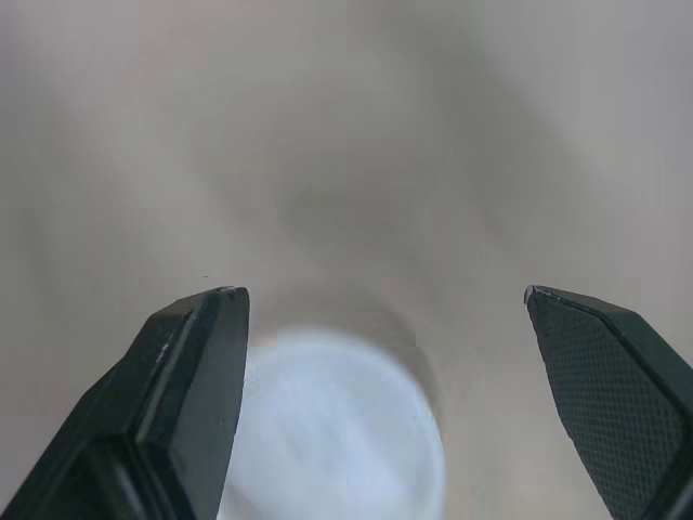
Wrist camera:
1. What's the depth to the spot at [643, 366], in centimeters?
6.4 cm
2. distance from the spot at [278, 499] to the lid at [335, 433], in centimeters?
2.7 cm
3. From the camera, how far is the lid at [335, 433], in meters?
0.133 m
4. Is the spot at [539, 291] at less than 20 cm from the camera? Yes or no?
Yes
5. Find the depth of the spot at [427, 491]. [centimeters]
12.9 cm
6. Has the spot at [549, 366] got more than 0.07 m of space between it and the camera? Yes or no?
Yes
